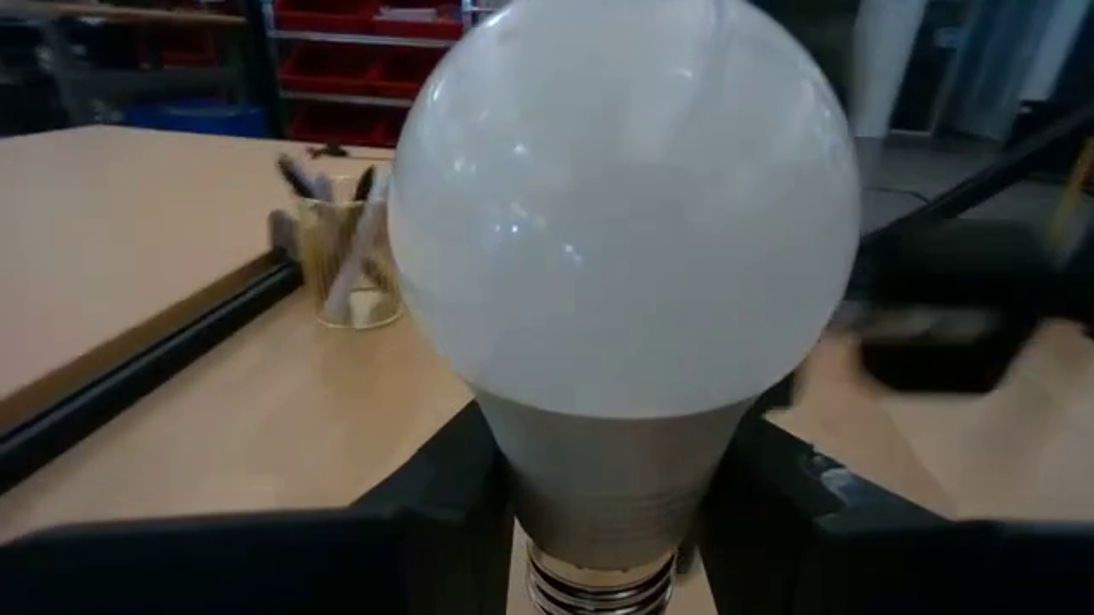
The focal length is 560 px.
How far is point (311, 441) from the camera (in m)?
0.31
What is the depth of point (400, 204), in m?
0.06
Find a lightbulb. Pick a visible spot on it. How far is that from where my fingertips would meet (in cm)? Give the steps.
Where the fingertips would meet: pixel (602, 409), depth ≈ 11.0 cm
Lightbulb: pixel (624, 221), depth ≈ 5.2 cm
Ahead = object depth − fingertip depth = 5.2 − 11.0 = -5.8 cm
Right of the fingertips ≈ -0.3 cm
Down from the fingertips ≈ -2.8 cm
Total distance = √(ahead² + right² + down²) = √((-5.8)² + (-0.3)² + (-2.8)²) = 6.4 cm
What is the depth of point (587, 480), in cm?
6.7
